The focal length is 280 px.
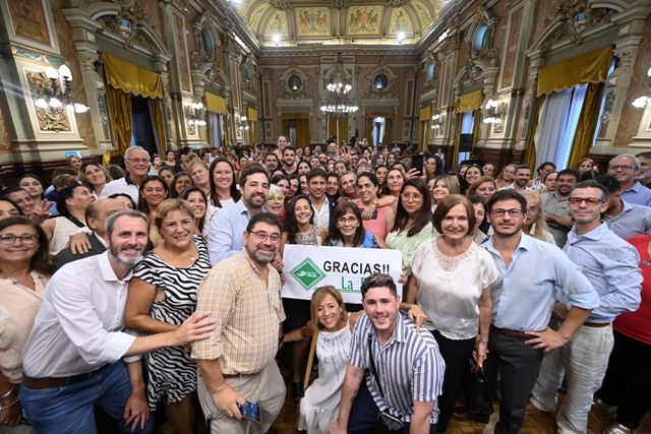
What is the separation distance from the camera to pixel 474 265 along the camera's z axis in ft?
5.90

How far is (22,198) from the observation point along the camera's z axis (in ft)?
8.98

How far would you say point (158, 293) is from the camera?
1767 millimetres

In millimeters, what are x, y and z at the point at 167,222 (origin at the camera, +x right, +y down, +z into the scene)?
(-1073, 34, 1866)

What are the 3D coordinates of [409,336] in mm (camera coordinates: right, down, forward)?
(497, 710, 1629)

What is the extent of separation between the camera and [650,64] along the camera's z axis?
17.2ft

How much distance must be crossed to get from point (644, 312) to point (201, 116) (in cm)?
1244

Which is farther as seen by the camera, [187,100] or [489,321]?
[187,100]

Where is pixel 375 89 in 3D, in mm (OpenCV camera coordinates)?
(3605, -9102, 19703)

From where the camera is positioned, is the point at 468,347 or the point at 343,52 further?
the point at 343,52

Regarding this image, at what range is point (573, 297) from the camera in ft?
5.76

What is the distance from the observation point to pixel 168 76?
9.35 metres

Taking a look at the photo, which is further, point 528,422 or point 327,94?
point 327,94

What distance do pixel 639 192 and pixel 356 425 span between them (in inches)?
158

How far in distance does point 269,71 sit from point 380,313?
2164 cm

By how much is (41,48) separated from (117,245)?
6331 mm

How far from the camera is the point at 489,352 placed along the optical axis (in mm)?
2010

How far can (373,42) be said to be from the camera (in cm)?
1908

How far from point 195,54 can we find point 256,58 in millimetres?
9791

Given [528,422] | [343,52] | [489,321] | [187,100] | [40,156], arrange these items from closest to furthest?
[489,321] < [528,422] < [40,156] < [187,100] < [343,52]

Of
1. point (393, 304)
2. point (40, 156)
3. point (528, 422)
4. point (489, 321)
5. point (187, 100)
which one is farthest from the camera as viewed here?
point (187, 100)

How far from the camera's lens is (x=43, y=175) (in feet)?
17.0

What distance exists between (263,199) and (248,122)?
16.9m
